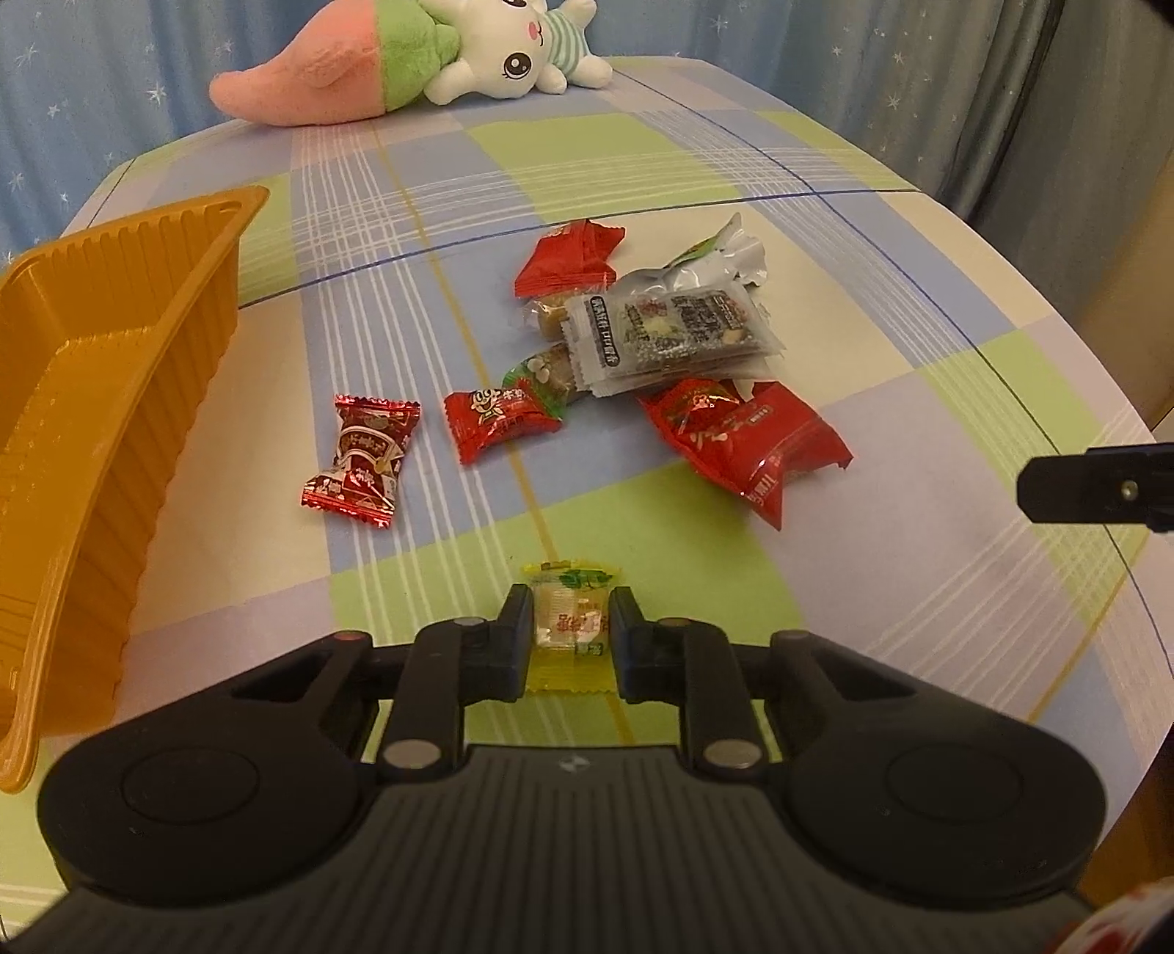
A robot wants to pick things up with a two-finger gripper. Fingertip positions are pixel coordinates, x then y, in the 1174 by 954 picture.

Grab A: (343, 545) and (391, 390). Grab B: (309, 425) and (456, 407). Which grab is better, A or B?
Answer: A

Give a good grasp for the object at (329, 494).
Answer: [[318, 456], [429, 466]]

